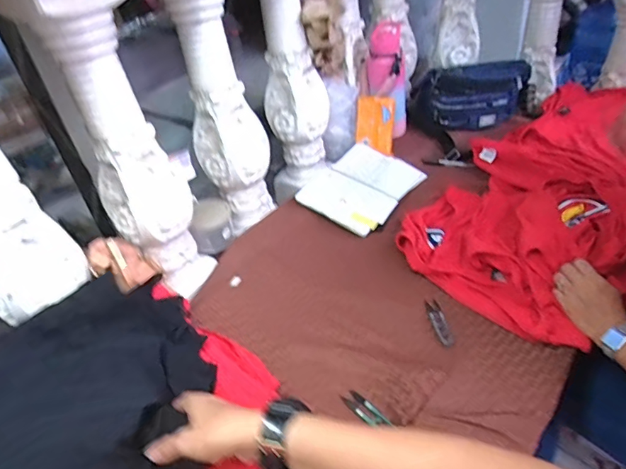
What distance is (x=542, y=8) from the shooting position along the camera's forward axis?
1179 millimetres

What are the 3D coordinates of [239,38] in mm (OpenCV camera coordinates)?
(-152, -409, 957)

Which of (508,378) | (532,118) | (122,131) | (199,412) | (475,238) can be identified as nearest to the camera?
(199,412)

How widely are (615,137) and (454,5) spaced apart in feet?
1.822

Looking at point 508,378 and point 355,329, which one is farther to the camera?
point 355,329

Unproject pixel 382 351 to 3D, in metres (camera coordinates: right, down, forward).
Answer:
(0.104, 0.176, 0.690)

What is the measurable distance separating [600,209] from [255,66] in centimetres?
74.9

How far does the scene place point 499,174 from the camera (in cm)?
97.4

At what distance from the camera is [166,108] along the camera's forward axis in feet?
4.187

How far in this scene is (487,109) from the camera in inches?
43.20

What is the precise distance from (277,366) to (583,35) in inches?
84.58

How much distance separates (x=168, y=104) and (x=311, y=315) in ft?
2.651

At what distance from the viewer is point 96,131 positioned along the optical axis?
2.280 feet

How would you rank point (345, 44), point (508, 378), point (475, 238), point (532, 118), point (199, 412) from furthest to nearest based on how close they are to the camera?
point (532, 118), point (345, 44), point (475, 238), point (508, 378), point (199, 412)

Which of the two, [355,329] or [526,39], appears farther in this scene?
[526,39]

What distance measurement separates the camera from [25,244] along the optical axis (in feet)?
2.071

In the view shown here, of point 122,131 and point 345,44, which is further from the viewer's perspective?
point 345,44

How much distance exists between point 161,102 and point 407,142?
679 mm

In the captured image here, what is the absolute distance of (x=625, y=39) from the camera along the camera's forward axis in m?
1.158

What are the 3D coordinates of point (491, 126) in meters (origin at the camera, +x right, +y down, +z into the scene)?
(0.445, -0.270, 1.123)

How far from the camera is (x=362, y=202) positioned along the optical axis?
94.8cm

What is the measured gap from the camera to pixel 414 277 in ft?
2.656

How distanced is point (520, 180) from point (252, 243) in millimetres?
574
